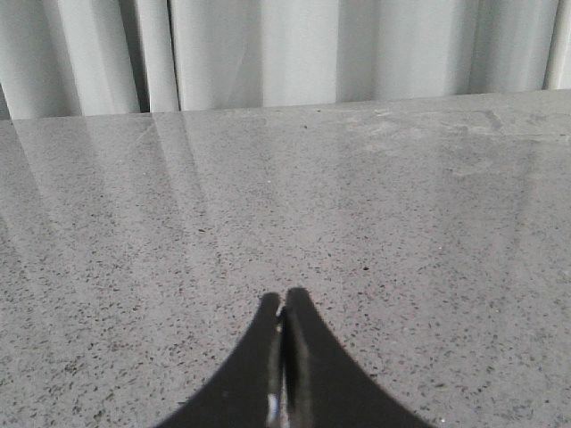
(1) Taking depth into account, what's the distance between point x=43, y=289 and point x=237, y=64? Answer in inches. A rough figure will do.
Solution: It comes to 18 inches.
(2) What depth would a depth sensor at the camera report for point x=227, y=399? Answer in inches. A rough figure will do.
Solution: About 3 inches from the camera.
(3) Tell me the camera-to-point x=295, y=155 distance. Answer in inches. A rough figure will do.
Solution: About 18 inches.
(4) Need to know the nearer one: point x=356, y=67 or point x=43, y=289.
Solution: Point x=43, y=289, I think.
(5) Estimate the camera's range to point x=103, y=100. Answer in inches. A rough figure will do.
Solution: Approximately 25 inches.
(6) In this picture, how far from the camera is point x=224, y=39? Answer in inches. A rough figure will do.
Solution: The camera is 24 inches from point x=224, y=39.
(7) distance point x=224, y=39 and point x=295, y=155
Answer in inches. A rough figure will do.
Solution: Around 10 inches, point to point.
